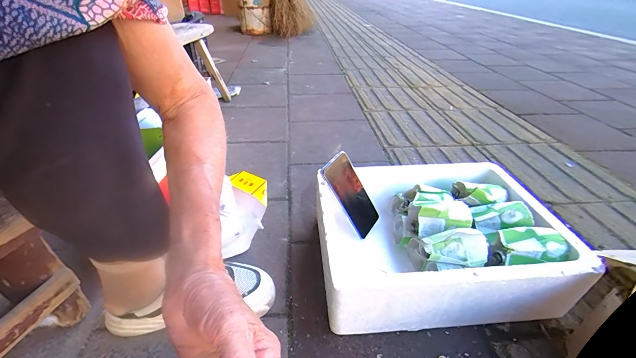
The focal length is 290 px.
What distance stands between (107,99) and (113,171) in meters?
0.064

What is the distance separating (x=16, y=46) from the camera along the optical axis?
0.156 meters

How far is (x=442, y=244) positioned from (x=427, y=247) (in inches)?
0.94

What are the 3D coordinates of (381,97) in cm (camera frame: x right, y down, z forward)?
(28.4, -36.6, 131.7)

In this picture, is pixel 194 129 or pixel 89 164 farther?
pixel 194 129

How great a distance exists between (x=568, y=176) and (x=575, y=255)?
0.555 meters

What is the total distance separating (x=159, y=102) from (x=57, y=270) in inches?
11.72

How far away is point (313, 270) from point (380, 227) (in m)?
0.171

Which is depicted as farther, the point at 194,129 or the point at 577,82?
the point at 577,82

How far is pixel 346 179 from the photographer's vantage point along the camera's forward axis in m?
0.573

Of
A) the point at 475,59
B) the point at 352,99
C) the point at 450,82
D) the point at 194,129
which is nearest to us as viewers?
the point at 194,129

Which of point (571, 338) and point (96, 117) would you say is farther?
point (571, 338)

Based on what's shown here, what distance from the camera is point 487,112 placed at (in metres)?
1.215

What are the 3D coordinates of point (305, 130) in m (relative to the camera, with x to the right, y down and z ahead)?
(-0.045, -0.167, 1.027)

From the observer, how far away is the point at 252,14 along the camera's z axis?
246.6cm

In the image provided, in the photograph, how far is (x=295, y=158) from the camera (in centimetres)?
87.4

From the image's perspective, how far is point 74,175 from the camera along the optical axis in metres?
0.228

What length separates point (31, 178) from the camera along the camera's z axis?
0.697 feet

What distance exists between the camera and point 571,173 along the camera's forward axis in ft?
2.809

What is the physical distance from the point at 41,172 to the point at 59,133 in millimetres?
35

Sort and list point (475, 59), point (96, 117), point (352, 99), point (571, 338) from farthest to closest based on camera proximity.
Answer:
1. point (475, 59)
2. point (352, 99)
3. point (571, 338)
4. point (96, 117)

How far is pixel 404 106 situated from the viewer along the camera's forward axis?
1231mm

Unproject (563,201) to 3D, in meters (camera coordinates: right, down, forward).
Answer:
(0.624, 0.058, 0.749)
